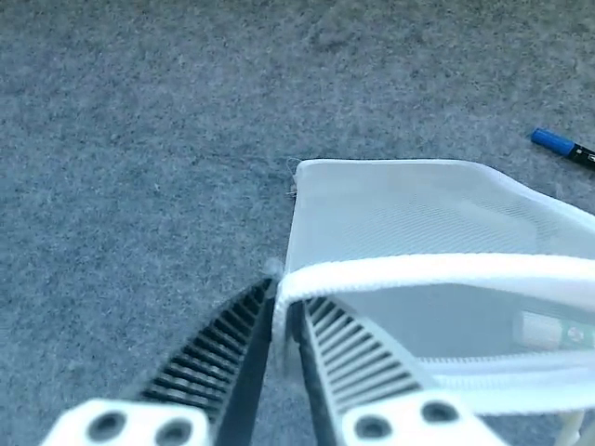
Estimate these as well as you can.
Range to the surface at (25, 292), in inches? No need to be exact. 11 inches
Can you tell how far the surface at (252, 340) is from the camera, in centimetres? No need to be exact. 10 centimetres
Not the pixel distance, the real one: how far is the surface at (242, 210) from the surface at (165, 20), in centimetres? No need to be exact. 18 centimetres
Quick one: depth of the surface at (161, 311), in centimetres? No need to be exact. 28 centimetres
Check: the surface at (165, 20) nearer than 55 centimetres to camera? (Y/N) Y
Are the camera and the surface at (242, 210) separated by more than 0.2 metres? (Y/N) Y
